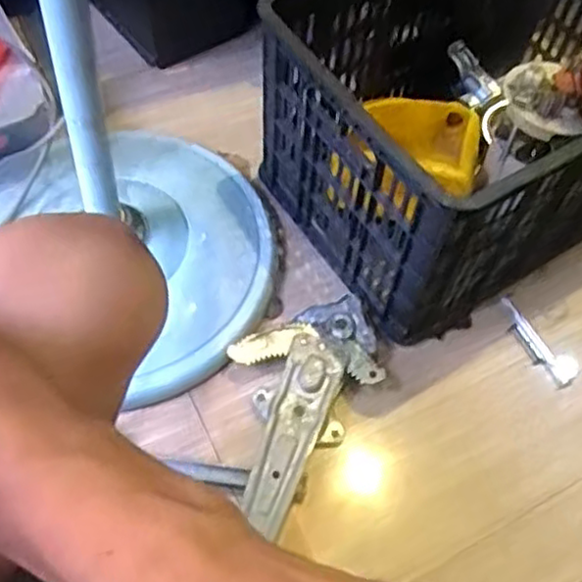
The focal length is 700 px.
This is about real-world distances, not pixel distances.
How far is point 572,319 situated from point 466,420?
200 mm

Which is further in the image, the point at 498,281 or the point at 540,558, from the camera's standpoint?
the point at 498,281

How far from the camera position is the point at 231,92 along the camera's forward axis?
1.014 meters

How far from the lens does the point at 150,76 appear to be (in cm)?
104.6

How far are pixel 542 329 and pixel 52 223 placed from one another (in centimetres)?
66.1

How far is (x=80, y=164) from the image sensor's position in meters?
0.693

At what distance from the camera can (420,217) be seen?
646 mm

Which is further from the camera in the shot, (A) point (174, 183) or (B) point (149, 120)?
(B) point (149, 120)

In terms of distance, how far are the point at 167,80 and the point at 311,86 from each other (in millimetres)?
391

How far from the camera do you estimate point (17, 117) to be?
803 mm

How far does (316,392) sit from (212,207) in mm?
269

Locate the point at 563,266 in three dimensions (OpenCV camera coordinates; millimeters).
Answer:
(356, -32, 898)

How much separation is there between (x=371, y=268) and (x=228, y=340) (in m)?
0.183

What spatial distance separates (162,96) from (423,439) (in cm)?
61.2

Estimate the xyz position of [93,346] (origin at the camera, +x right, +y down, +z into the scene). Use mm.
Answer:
(-90, 24, 327)

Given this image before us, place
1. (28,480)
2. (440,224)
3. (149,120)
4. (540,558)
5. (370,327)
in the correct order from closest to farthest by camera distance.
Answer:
1. (28,480)
2. (440,224)
3. (540,558)
4. (370,327)
5. (149,120)

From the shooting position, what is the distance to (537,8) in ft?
3.173

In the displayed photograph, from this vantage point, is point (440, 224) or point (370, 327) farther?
point (370, 327)

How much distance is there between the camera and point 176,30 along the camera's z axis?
1.096 m

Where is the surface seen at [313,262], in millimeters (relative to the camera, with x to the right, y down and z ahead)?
(28, -38, 885)

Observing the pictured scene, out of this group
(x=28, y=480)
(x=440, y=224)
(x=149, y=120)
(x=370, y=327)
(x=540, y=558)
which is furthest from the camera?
(x=149, y=120)

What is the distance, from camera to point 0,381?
250mm

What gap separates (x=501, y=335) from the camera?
2.760 feet
